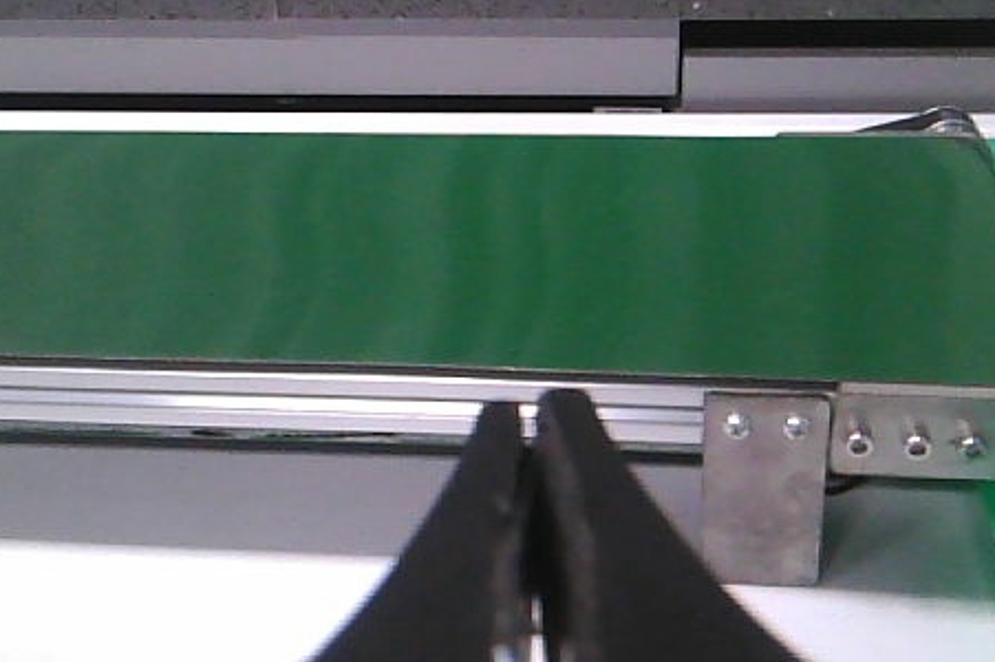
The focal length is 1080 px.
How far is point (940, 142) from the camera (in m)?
0.415
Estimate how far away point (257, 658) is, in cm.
30.9
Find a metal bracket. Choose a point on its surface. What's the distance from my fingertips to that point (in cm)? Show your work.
Where the fingertips would meet: at (552, 480), depth ≈ 11.7 cm
Metal bracket: at (764, 440), depth ≈ 29.8 cm
Forward = object depth - fingertip depth = 29.8 - 11.7 = 18.1 cm
Right of the fingertips ≈ 6.3 cm
Down from the fingertips ≈ 3.9 cm
Straight-line distance = √(forward² + right² + down²) = √(18.1² + 6.3² + 3.9²) = 19.6 cm
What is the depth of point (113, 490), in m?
0.370
